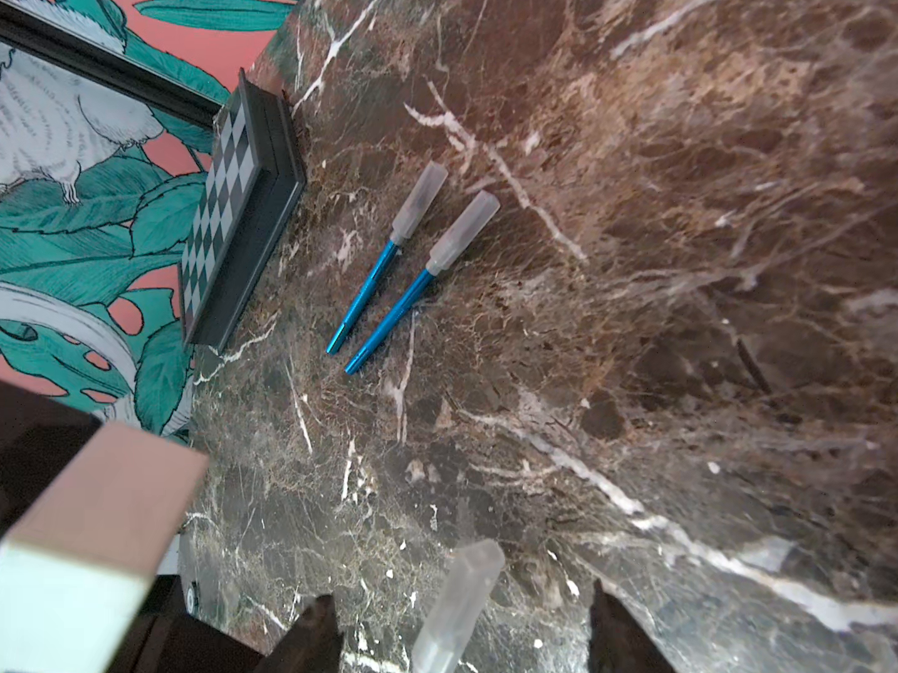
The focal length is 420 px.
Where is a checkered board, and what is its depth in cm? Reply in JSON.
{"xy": [258, 175], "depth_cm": 34.2}
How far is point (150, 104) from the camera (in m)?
0.576
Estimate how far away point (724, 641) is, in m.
0.124
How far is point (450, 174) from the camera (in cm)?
22.6
